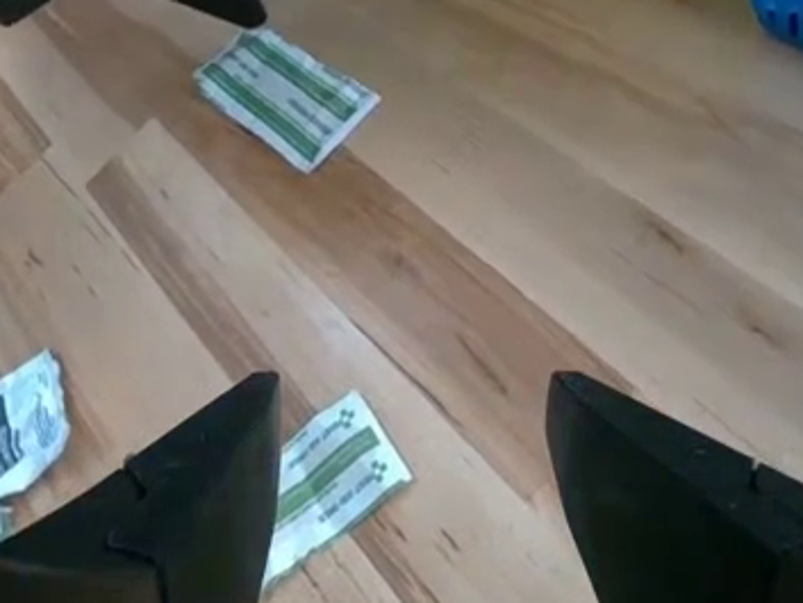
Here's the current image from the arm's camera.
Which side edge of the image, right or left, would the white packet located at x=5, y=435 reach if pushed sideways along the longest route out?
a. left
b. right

b

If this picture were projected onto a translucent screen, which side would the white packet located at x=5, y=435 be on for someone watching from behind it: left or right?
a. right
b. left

a

